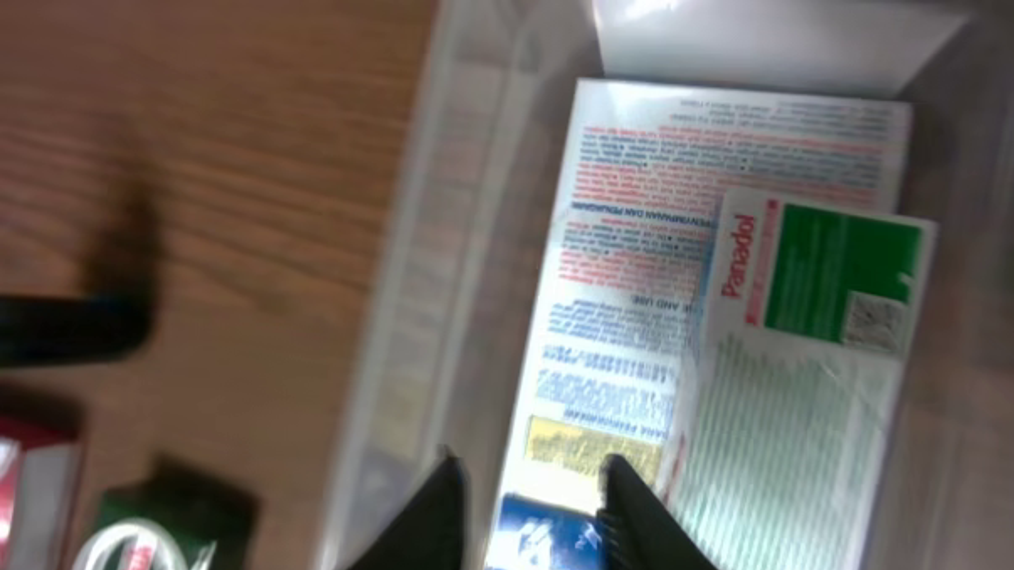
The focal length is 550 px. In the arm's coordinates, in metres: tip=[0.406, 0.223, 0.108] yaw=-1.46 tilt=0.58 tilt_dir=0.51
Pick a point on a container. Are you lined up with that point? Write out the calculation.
Container: at (972, 58)
Spot straight below the gripper: (593, 437)
Error right in the image: about 0.124 m
Error up in the image: about 0.125 m
Image right, in the arm's axes = (cos(yaw), sin(yaw)) = (cos(-1.46), sin(-1.46)) = (0.111, -0.994)
Image up, in the arm's axes = (-sin(yaw), cos(yaw)) = (0.994, 0.111)
Move = error right * image right + error up * image up = 0.124 * (0.111, -0.994) + 0.125 * (0.994, 0.111) = (0.138, -0.109) m
Target = tip + move = (0.406, 0.223) + (0.138, -0.109) = (0.544, 0.114) m
Length of the move = sqrt(0.138^2 + (-0.109)^2) = 0.176 m
Lined up (within 0.02 m)? 0.176 >= 0.02, so no
